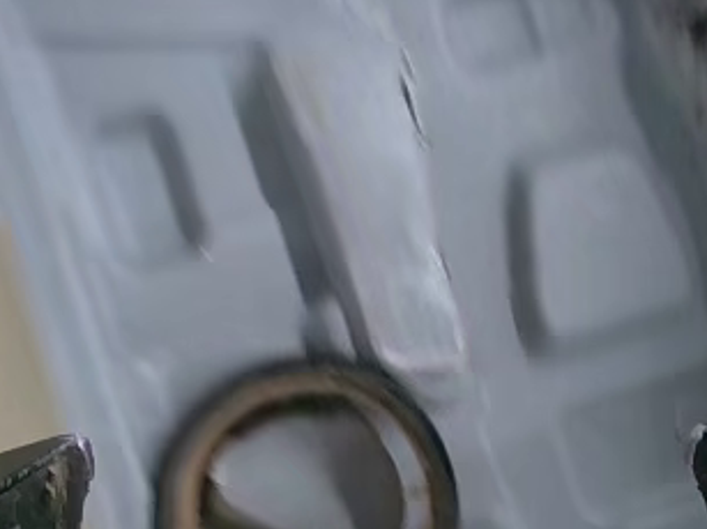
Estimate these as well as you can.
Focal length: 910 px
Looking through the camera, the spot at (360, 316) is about 12.3 centimetres away.
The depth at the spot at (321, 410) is 12.2 centimetres.
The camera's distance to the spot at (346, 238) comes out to 12.6 centimetres.
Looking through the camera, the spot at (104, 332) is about 11.6 centimetres away.
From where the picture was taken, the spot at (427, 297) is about 12.6 centimetres away.
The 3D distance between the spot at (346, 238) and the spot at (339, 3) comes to 3.5 centimetres.
